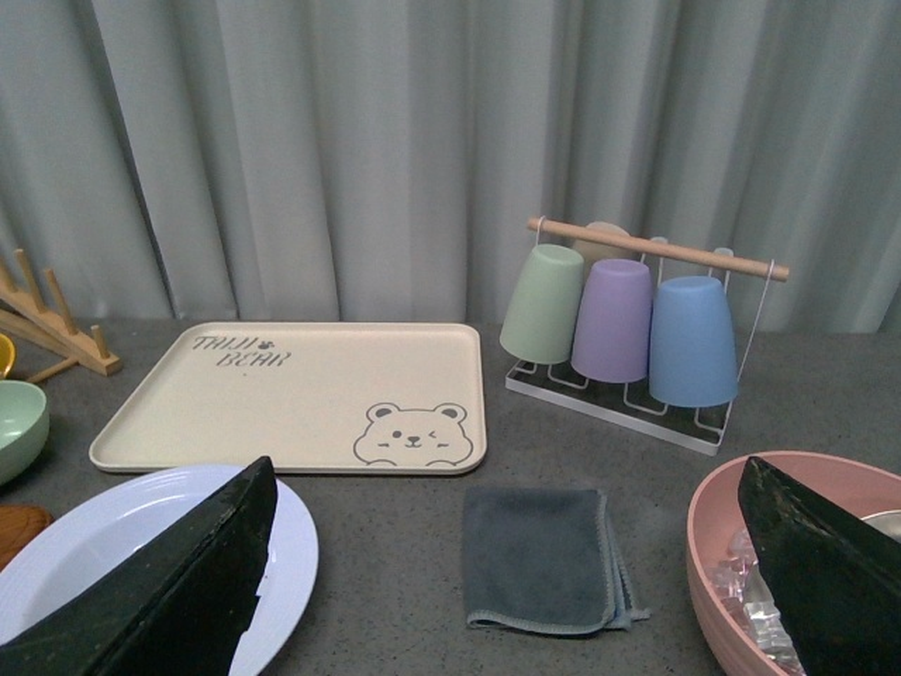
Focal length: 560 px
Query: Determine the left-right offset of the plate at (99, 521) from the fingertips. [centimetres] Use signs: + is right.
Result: -28
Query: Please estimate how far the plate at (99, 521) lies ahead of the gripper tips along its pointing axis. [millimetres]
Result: 227
